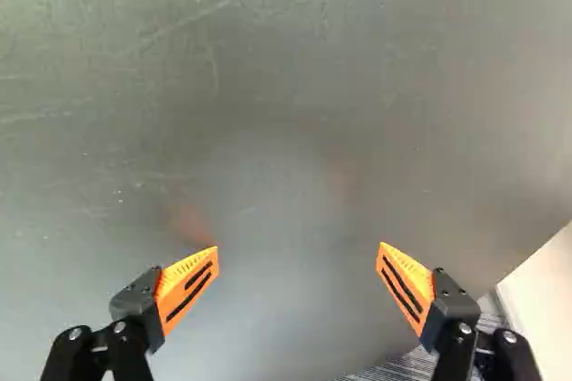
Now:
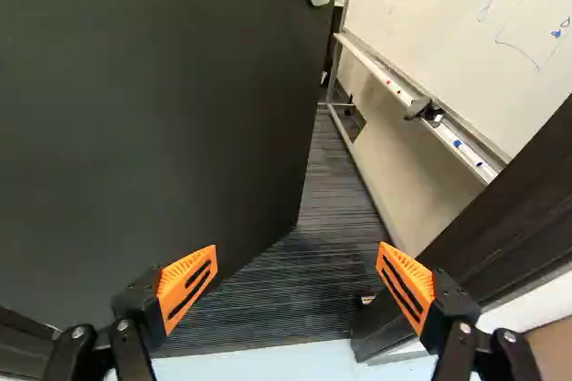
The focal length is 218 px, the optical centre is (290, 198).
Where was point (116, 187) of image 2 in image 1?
hidden
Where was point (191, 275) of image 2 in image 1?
on the gripper
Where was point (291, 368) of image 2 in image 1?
out of view
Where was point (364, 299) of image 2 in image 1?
out of view
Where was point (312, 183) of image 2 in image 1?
hidden
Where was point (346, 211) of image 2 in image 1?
hidden
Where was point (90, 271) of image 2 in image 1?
hidden
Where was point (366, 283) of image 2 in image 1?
out of view
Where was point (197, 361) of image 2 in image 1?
out of view
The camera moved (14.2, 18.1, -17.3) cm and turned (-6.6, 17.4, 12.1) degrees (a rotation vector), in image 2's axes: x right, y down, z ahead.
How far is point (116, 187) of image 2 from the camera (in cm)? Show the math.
Match in image 1: hidden, so can't triangulate
Depth: about 44.0 cm
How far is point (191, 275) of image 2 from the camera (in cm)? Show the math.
Match in image 1: it moves with the camera, so can't triangulate
Depth: about 15.2 cm
